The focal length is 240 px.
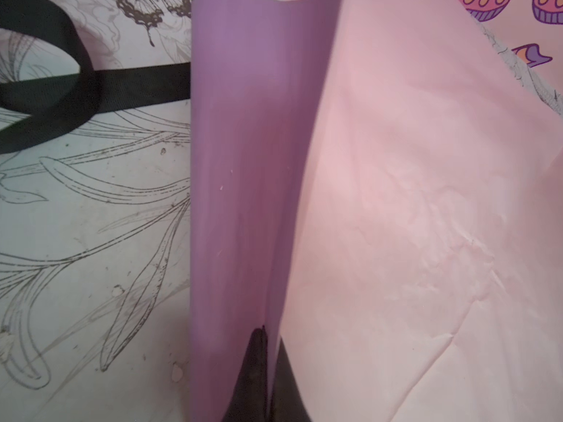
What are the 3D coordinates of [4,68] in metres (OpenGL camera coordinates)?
(-0.139, 0.067, -0.111)

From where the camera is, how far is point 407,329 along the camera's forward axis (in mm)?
145

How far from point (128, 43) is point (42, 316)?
145 millimetres

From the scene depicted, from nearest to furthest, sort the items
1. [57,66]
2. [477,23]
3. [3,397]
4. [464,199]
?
1. [3,397]
2. [57,66]
3. [464,199]
4. [477,23]

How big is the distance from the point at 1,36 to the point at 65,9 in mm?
36

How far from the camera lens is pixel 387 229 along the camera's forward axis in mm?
148

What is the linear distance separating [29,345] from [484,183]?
275 millimetres

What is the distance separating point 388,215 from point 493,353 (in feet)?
0.367

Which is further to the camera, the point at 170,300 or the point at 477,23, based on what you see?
the point at 477,23

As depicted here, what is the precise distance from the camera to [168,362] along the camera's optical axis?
0.362 ft

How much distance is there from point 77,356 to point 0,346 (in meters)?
0.027

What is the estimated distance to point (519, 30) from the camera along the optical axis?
372 mm

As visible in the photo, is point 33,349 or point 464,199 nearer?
point 33,349

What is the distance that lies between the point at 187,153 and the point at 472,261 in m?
0.198

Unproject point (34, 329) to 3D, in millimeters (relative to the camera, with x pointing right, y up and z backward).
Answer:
(-102, -46, -95)

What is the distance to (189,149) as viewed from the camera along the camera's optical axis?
14.0cm

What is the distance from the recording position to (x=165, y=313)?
0.115m

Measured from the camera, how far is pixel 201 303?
0.122 metres

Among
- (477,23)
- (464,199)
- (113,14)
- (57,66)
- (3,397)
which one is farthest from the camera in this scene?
(477,23)

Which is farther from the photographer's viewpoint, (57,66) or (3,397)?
(57,66)

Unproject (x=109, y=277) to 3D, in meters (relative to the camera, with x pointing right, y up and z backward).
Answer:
(-0.080, -0.029, -0.109)

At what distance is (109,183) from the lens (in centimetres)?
11.9

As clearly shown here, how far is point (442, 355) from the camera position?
151mm
